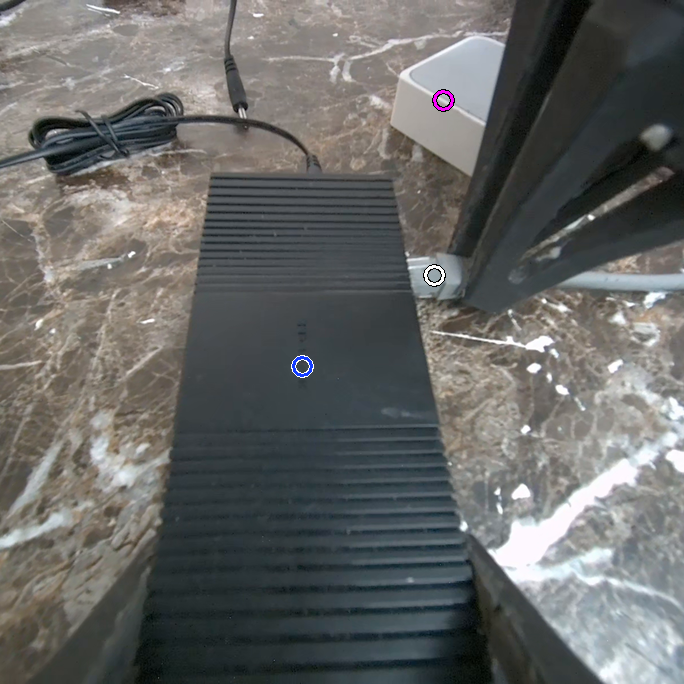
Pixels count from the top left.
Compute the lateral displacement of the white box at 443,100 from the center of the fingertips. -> 63 mm right
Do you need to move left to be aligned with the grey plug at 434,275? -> no
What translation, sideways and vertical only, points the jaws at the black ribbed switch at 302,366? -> 1 mm left, 38 mm up
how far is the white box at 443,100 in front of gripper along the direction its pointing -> 140 mm
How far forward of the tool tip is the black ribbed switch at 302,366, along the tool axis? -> 24 mm
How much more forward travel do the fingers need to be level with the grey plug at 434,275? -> 66 mm
